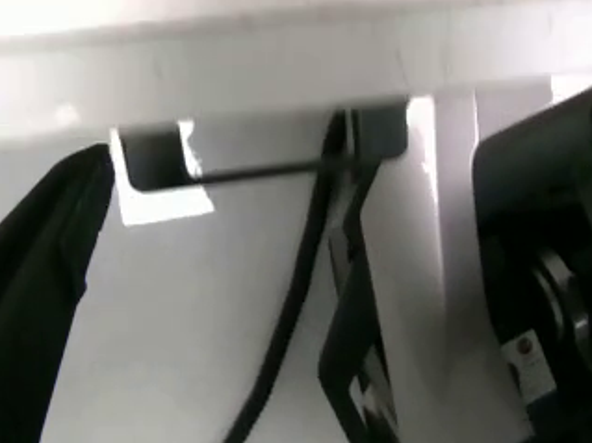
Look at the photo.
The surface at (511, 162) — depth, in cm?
46.5
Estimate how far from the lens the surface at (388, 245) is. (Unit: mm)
484
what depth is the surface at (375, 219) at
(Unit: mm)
480
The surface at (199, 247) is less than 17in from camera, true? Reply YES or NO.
NO
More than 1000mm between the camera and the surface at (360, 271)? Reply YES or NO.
NO
